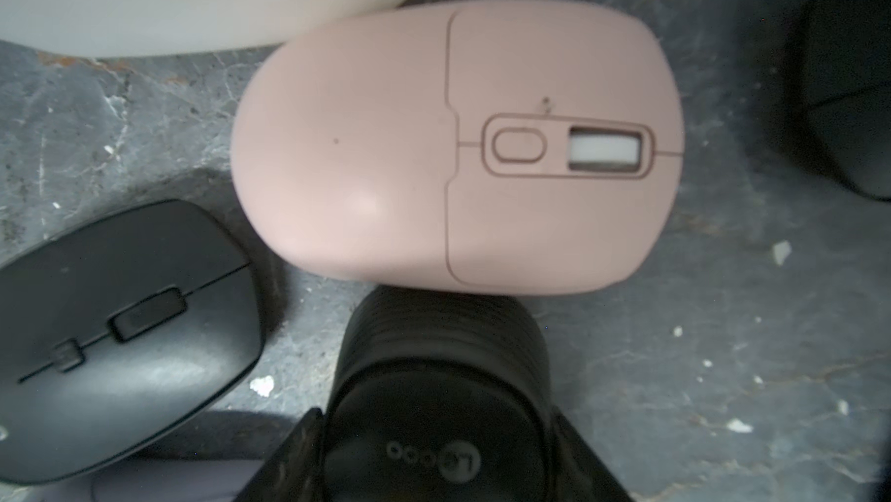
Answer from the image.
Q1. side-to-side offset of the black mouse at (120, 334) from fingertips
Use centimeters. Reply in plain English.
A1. For the fingers to line up with the black mouse at (120, 334), the hand should shift 8.0 cm left.

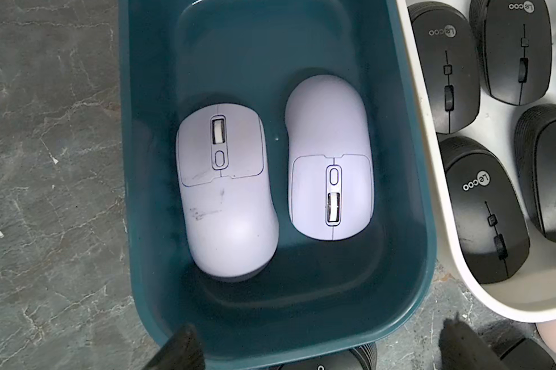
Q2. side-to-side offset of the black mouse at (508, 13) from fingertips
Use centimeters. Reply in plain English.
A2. For the fingers to line up with the black mouse at (508, 13), the hand should shift 14.1 cm right.

